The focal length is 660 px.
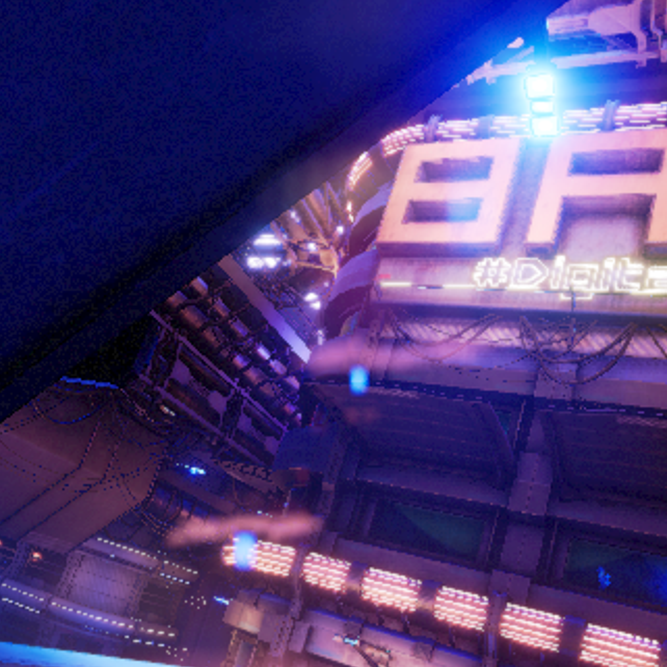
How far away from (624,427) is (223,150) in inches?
439

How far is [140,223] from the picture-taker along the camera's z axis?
2.71 metres

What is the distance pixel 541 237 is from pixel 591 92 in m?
8.34

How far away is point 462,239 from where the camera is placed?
59.7ft

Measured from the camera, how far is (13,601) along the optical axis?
41.3m

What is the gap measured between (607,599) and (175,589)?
3844 centimetres

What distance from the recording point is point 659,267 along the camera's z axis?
16.4m

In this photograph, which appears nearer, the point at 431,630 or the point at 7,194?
the point at 7,194

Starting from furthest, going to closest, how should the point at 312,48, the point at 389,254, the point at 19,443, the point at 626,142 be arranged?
1. the point at 19,443
2. the point at 389,254
3. the point at 626,142
4. the point at 312,48

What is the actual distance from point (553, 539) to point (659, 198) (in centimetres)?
832

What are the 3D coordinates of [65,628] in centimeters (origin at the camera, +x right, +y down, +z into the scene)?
(-1744, 1915, 3982)

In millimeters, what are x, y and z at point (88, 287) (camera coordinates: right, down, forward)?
(-1018, -168, 2793)

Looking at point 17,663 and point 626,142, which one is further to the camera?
point 626,142

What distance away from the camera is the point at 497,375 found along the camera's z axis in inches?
698

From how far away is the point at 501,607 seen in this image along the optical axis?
45.2 ft

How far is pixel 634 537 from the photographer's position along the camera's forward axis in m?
14.7

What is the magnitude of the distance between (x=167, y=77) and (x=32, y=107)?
1.48 feet

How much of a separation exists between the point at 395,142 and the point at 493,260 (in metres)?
6.27

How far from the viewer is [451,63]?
9.24ft

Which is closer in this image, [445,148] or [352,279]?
[445,148]

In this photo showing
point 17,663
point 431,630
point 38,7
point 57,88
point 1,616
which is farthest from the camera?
point 1,616

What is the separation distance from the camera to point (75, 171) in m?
2.46

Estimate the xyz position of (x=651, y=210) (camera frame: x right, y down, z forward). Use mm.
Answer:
(7372, -2665, 16557)
